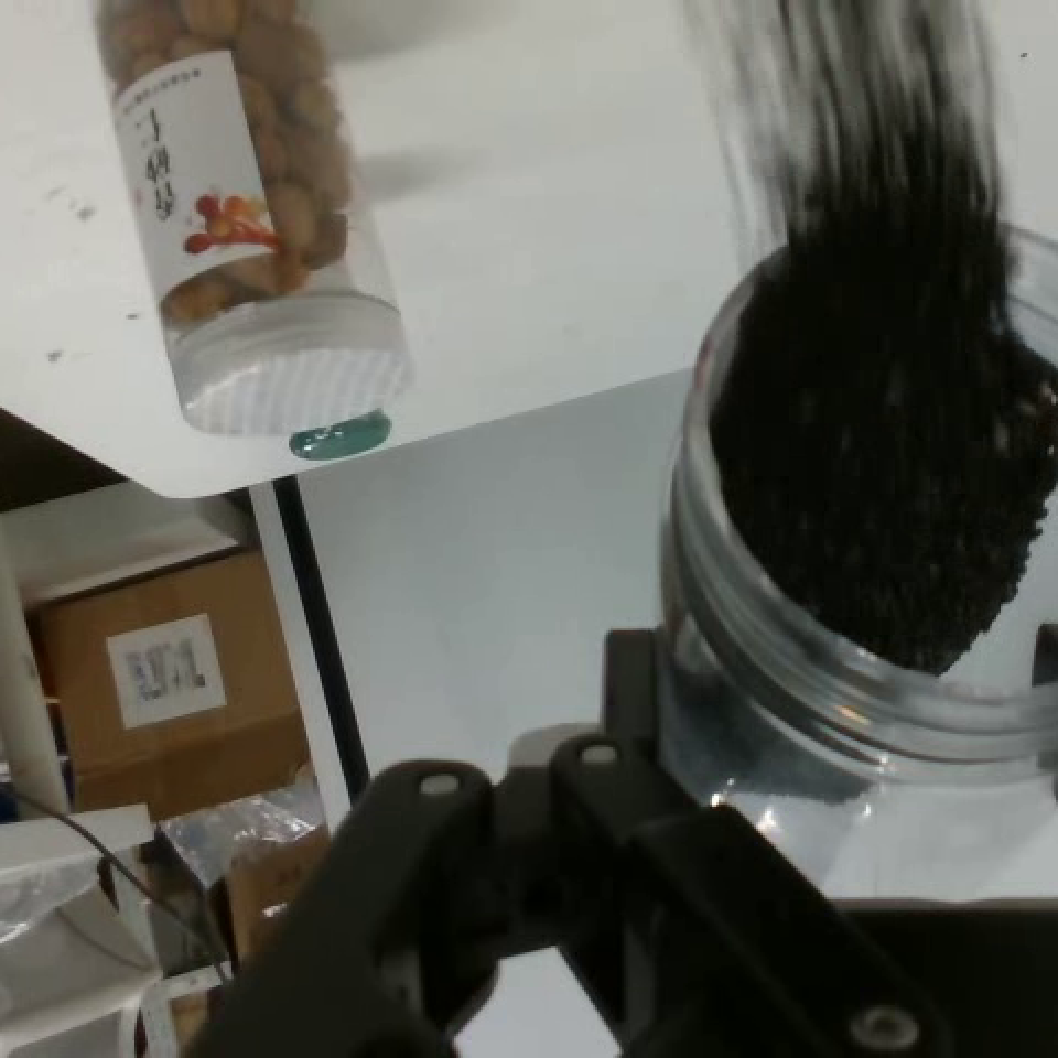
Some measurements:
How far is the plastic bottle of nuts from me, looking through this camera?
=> approximately 35.3 cm
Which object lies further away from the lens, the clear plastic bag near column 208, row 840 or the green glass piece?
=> the clear plastic bag
